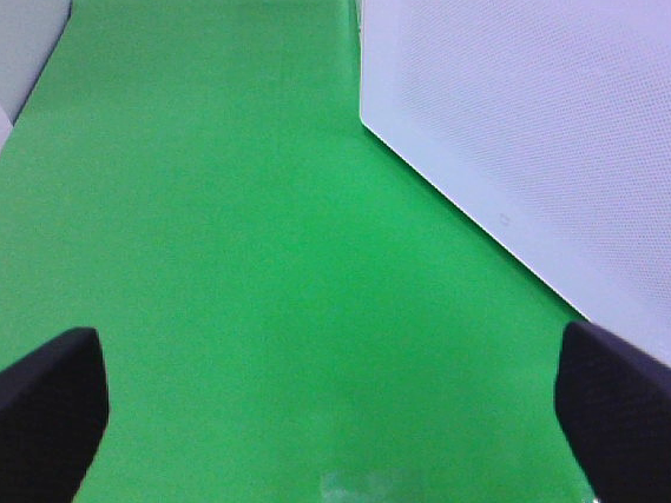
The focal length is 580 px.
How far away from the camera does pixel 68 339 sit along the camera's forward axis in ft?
0.361

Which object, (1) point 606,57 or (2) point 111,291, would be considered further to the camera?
(2) point 111,291

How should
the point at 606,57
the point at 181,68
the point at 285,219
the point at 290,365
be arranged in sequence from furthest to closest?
the point at 181,68 > the point at 285,219 > the point at 290,365 > the point at 606,57

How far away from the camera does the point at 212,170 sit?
1.744ft

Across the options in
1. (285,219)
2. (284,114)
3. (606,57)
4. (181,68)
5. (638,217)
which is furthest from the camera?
(181,68)

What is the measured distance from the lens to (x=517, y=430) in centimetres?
37.4

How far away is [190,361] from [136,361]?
3.8 cm

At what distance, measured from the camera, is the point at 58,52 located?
2.160ft

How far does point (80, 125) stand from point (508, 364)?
1.500ft

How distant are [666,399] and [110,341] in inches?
15.58

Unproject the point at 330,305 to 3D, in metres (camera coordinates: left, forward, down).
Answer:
(0.004, 0.435, 0.040)

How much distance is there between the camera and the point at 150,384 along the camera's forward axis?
1.312 ft

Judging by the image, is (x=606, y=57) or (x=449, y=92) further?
(x=449, y=92)

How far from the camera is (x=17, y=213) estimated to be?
50.2 cm

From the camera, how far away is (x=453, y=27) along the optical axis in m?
0.386

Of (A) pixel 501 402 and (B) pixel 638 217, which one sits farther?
(A) pixel 501 402

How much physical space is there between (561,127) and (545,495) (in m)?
0.216

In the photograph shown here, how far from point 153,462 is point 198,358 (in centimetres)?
7.1

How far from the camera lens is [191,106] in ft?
1.939

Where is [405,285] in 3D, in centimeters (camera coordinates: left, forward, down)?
(-5.3, 44.5, 2.6)

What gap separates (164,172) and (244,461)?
278 millimetres

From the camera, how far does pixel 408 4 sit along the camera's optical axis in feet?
1.354

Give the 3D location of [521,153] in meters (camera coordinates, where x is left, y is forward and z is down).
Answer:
(-0.126, 0.391, -0.066)
